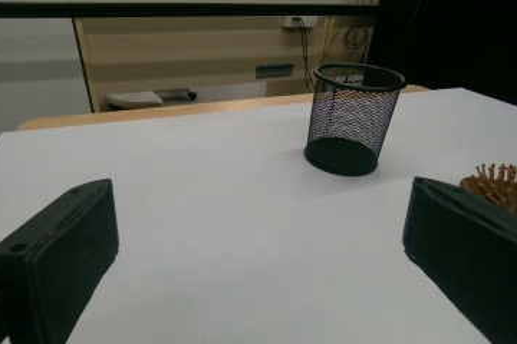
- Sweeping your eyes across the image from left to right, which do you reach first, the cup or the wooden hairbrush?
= the cup
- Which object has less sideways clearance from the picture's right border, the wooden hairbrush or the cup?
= the wooden hairbrush
